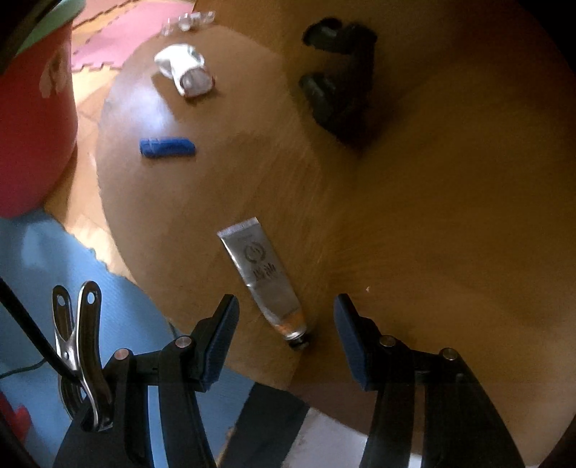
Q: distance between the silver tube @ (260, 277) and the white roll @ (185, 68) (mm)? The distance is about 212 mm.
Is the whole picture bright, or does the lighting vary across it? The lighting varies, with the tabletop growing dark and shadowy toward the right side.
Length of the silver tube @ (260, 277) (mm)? Probably 117 mm.
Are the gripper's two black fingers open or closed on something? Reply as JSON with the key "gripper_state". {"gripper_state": "open"}
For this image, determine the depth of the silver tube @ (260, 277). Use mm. That's 178 mm.
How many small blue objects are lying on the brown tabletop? Just one
